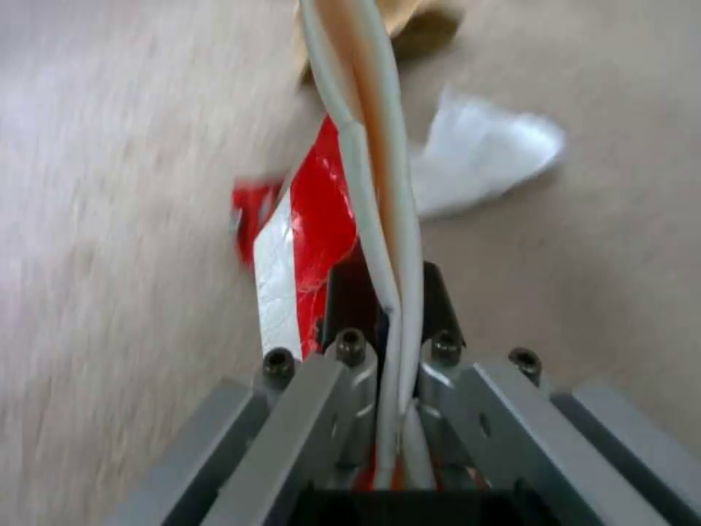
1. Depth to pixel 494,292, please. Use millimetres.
212 mm
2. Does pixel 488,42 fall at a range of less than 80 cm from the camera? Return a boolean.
true
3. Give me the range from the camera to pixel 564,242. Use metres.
0.234 m
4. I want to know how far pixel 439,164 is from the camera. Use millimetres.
264 mm
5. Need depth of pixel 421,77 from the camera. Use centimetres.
36.0 cm
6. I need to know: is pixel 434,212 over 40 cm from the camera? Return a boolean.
false
